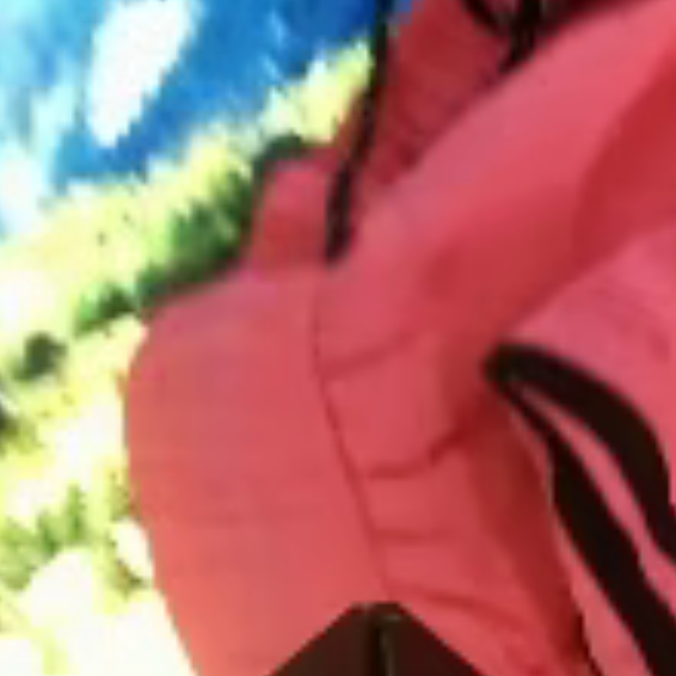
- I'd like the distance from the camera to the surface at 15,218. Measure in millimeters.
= 363
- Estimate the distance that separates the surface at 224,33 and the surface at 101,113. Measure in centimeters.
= 3.7
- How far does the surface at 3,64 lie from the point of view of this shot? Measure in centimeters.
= 36.5
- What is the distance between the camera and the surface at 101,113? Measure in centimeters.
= 36.8
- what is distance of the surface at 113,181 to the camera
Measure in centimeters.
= 36.8
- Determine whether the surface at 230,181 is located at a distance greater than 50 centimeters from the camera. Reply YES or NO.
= NO
